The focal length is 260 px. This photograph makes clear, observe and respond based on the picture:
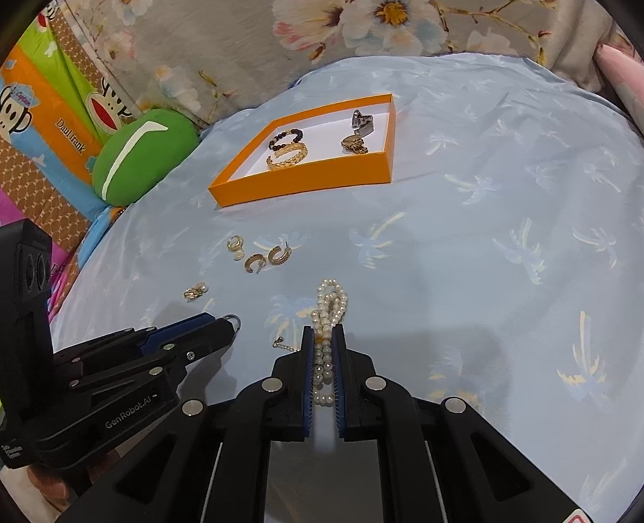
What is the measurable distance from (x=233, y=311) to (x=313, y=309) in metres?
0.06

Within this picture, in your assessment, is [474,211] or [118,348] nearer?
[118,348]

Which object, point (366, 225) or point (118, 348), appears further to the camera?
point (366, 225)

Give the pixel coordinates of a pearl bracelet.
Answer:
(331, 299)

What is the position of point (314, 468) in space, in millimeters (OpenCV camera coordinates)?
(-4, 100, 95)

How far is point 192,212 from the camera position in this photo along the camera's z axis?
332mm

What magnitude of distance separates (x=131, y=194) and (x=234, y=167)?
47.3 cm

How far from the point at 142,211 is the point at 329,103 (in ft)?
1.47

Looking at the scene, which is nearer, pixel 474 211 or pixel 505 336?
pixel 505 336

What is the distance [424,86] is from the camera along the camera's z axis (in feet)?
1.11

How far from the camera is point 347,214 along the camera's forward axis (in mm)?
207

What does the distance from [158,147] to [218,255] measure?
566mm

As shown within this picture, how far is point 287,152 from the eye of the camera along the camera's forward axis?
0.34 meters

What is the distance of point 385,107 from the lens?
0.33 meters

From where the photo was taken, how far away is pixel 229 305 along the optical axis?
0.19 metres

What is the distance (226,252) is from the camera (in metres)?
0.23

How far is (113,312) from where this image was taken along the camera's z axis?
25.0 centimetres

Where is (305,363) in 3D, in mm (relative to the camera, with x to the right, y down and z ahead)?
(-6, 37, 88)
